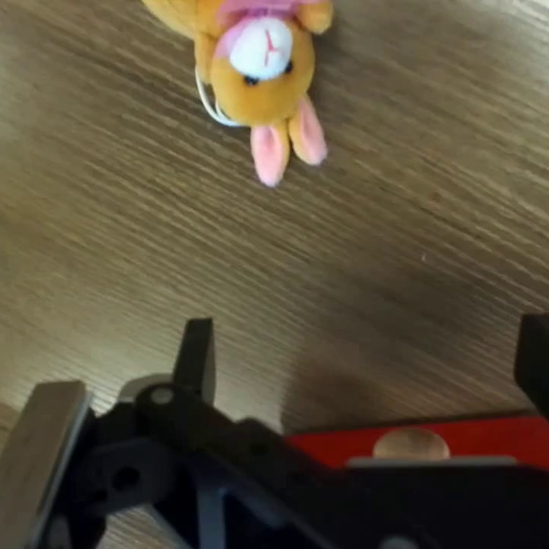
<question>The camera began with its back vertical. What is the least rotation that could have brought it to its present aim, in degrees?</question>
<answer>69</answer>
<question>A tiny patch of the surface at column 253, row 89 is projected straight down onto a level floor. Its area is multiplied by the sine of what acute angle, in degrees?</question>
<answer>73</answer>
